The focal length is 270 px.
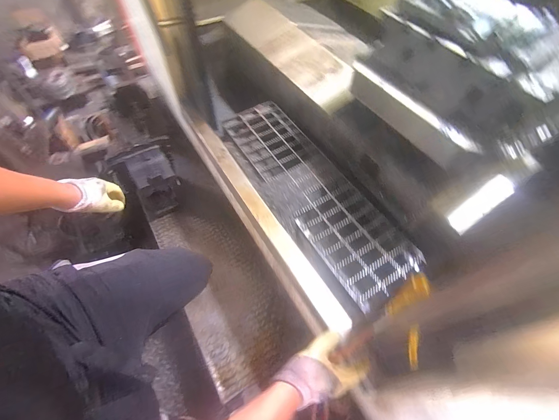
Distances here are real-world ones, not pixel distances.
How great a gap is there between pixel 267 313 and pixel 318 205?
1.684 ft

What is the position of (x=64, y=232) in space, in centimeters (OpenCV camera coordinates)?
(-134.5, 14.2, 170.9)

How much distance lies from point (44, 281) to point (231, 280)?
0.804 meters

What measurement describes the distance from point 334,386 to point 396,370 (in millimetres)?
389

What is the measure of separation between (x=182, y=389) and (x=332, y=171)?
1.186 metres

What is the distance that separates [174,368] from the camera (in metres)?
1.271

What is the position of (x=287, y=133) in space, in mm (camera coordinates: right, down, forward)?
(41, -378, 1360)

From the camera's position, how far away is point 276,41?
1.569 m

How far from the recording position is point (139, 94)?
1.570 metres

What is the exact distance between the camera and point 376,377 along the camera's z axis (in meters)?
0.775

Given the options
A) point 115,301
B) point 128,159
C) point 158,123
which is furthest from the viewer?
point 158,123

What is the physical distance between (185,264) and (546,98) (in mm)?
1014

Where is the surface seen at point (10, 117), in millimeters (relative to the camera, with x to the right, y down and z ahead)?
(-1416, -488, 1438)

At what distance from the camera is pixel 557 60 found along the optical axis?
793mm

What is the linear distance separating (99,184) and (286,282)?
660mm

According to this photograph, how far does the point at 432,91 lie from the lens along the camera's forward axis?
96.9 centimetres

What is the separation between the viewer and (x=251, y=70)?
1.651m

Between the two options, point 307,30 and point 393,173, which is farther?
point 307,30

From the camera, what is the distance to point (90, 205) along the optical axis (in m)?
0.595

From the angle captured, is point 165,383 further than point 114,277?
Yes

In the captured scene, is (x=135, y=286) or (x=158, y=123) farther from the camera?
(x=158, y=123)

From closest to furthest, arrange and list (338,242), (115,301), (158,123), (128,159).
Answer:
(115,301)
(338,242)
(128,159)
(158,123)

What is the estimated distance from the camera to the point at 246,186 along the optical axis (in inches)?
43.98
